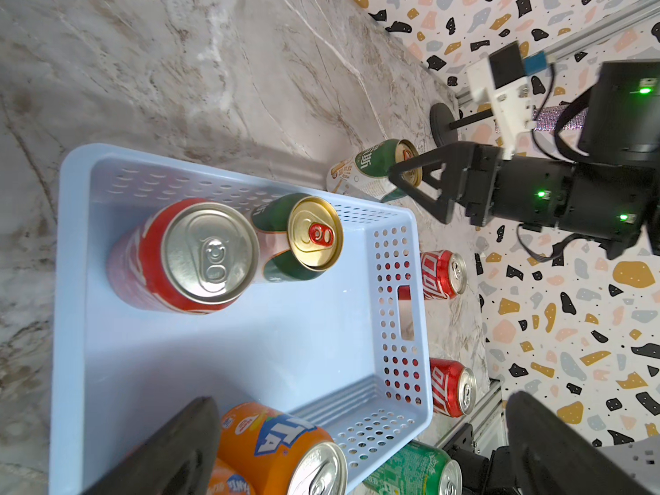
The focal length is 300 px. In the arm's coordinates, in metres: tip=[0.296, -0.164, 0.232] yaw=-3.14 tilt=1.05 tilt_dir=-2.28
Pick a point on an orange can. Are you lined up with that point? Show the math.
Orange can: pixel (285, 455)
Where the gripper would land if it went straight down: (155, 357)
Gap right in the image ≈ 0.054 m
Gap up in the image ≈ -0.053 m
Image right, in the arm's axes = (cos(yaw), sin(yaw)) = (cos(-3.14), sin(-3.14)) = (-1.000, -0.002)
Image up, in the arm's axes = (-sin(yaw), cos(yaw)) = (0.002, -1.000)
Move = gap right * image right + gap up * image up = 0.054 * (-1.000, -0.002) + (-0.053) * (0.002, -1.000) = (-0.054, 0.053) m
Goal = tip + move = (0.296, -0.164) + (-0.054, 0.053) = (0.242, -0.111) m
Distance to move = sqrt((-0.054)^2 + 0.053^2) = 0.076 m
Lined up (within 0.02 m)? 0.076 >= 0.02, so no
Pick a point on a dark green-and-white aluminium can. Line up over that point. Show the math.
Dark green-and-white aluminium can: pixel (356, 178)
Where the gripper would land if it went straight down: (155, 357)
Gap right in the image ≈ 0.156 m
Gap up in the image ≈ 0.176 m
Image right, in the arm's axes = (cos(yaw), sin(yaw)) = (cos(-3.14), sin(-3.14)) = (-1.000, -0.002)
Image up, in the arm's axes = (-sin(yaw), cos(yaw)) = (0.002, -1.000)
Move = gap right * image right + gap up * image up = 0.156 * (-1.000, -0.002) + 0.176 * (0.002, -1.000) = (-0.156, -0.176) m
Goal = tip + move = (0.296, -0.164) + (-0.156, -0.176) = (0.140, -0.340) m
Distance to move = sqrt((-0.156)^2 + (-0.176)^2) = 0.235 m
Lined up to begin with (within 0.02 m)? 0.235 >= 0.02, so no
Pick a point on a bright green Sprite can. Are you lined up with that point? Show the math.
Bright green Sprite can: pixel (421, 471)
Where the gripper would land if it went straight down: (155, 357)
Gap right in the image ≈ 0.246 m
Gap up in the image ≈ -0.124 m
Image right, in the arm's axes = (cos(yaw), sin(yaw)) = (cos(-3.14), sin(-3.14)) = (-1.000, -0.002)
Image up, in the arm's axes = (-sin(yaw), cos(yaw)) = (0.002, -1.000)
Move = gap right * image right + gap up * image up = 0.246 * (-1.000, -0.002) + (-0.124) * (0.002, -1.000) = (-0.246, 0.124) m
Goal = tip + move = (0.296, -0.164) + (-0.246, 0.124) = (0.050, -0.040) m
Distance to move = sqrt((-0.246)^2 + 0.124^2) = 0.275 m
Lined up (within 0.02 m)? 0.275 >= 0.02, so no
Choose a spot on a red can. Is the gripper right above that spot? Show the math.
Red can: pixel (453, 381)
Where the gripper would land if it went straight down: (155, 357)
Gap right in the image ≈ 0.302 m
Gap up in the image ≈ -0.043 m
Image right, in the arm's axes = (cos(yaw), sin(yaw)) = (cos(-3.14), sin(-3.14)) = (-1.000, -0.002)
Image up, in the arm's axes = (-sin(yaw), cos(yaw)) = (0.002, -1.000)
Move = gap right * image right + gap up * image up = 0.302 * (-1.000, -0.002) + (-0.043) * (0.002, -1.000) = (-0.302, 0.042) m
Goal = tip + move = (0.296, -0.164) + (-0.302, 0.042) = (-0.006, -0.122) m
Distance to move = sqrt((-0.302)^2 + 0.042^2) = 0.305 m
Lined up (within 0.02 m)? 0.305 >= 0.02, so no
